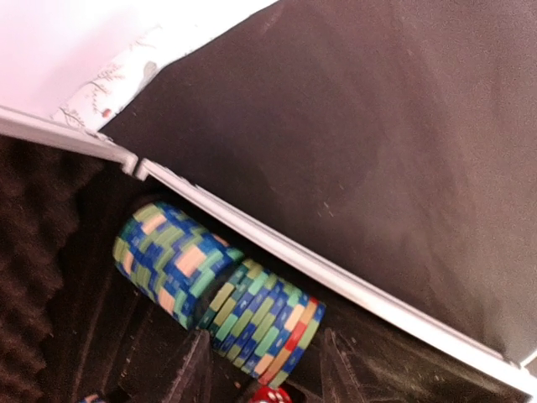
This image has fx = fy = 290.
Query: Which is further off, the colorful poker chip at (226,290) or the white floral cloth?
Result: white floral cloth
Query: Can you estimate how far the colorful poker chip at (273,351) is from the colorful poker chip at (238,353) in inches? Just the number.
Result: 0.5
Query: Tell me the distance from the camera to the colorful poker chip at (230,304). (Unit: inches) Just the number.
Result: 3.6
